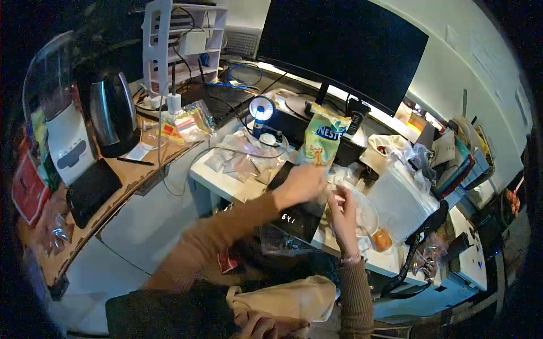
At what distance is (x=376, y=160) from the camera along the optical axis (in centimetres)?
52.4

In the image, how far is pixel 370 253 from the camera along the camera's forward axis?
1.268ft

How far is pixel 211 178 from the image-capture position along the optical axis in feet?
1.469

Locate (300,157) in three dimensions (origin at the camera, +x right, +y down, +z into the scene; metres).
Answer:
(0.084, -0.046, 0.535)

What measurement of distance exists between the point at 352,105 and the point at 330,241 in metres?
0.436

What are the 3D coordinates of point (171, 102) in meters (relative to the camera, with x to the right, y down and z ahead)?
(-0.312, -0.214, 0.435)

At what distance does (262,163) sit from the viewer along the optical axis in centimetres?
50.8

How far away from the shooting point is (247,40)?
2.562 feet

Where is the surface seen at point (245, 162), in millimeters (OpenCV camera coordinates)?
(-78, -28, 490)

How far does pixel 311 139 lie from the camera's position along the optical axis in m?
0.510

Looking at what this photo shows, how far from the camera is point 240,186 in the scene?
0.463 m

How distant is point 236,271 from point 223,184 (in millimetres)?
624

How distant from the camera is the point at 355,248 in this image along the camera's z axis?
273 mm

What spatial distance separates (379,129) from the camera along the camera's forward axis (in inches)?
28.69

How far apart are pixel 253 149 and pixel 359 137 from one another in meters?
0.381

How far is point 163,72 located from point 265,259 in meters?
0.850
